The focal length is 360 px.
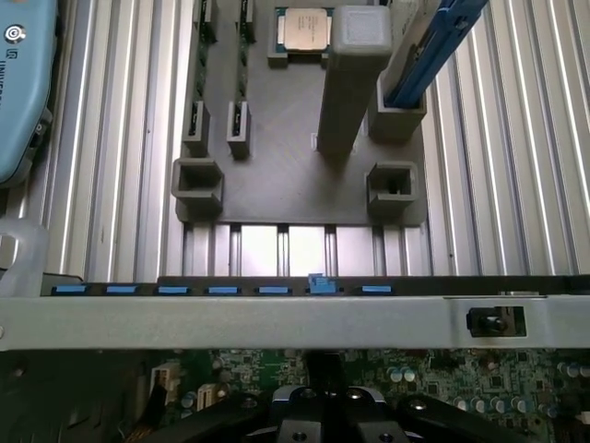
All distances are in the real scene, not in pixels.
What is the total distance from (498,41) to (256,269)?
0.313 m

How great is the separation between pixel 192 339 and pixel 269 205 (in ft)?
0.629

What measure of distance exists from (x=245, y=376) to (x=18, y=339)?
16.8 cm

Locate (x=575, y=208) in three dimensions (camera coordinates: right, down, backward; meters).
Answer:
(0.241, -0.015, -0.307)

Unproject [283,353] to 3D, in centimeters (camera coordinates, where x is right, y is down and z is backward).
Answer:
(-0.8, 9.2, -26.3)

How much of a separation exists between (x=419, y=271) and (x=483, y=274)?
5.2cm

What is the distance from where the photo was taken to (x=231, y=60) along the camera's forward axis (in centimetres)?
32.5

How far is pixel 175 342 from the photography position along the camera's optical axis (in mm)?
118

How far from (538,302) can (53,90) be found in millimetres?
390

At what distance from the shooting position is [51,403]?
0.507 ft

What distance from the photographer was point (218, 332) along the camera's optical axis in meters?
0.119

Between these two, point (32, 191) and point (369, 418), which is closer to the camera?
point (369, 418)

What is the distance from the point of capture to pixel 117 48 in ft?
1.105

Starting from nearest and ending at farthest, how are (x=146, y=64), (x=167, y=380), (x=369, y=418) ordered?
(x=369, y=418) < (x=167, y=380) < (x=146, y=64)

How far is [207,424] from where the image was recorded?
93 millimetres

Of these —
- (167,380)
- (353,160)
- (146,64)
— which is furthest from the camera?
(146,64)

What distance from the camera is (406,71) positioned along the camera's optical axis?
0.804 feet

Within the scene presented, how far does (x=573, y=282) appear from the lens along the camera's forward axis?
0.898ft

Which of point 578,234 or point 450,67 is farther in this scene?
point 450,67

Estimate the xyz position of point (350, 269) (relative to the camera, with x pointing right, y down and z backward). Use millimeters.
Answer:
(46, 36, -295)

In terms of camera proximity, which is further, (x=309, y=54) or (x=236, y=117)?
(x=309, y=54)

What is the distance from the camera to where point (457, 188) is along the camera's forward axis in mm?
311

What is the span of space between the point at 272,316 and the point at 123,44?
33.3cm
